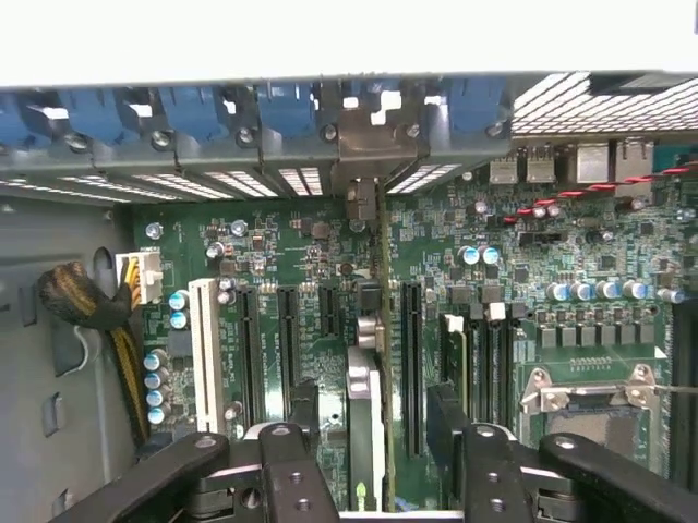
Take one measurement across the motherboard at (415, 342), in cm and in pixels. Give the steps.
True size ≈ 26.7 cm
Endpoints: (149, 364), (671, 321)
Size in pixels = √((671 - 149)² + (364 - 321)²) = 524 px
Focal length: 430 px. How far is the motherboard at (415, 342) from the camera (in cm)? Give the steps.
Depth = focal length · true size / size in pixels = 430 · 26.7 / 524 = 21.9 cm
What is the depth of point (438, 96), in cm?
10.3
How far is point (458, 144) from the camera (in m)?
0.105
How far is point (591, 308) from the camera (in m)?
0.220
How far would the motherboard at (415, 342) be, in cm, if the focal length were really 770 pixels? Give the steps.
Depth = focal length · true size / size in pixels = 770 · 26.7 / 524 = 39.2 cm
